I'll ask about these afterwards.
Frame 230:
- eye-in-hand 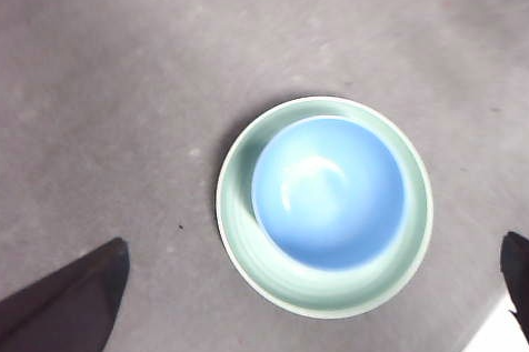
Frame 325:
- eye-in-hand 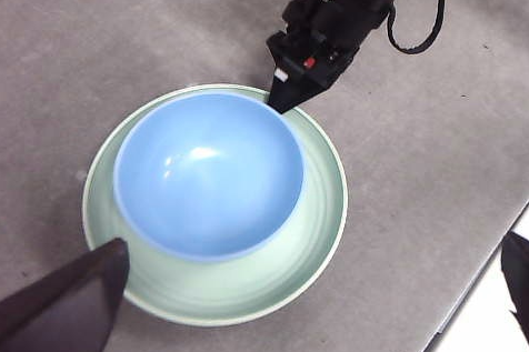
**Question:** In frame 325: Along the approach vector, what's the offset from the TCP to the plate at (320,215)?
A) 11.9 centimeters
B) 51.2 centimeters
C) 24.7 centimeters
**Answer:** C)

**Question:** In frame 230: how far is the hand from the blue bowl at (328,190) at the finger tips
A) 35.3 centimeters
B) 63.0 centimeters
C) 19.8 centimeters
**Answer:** A)

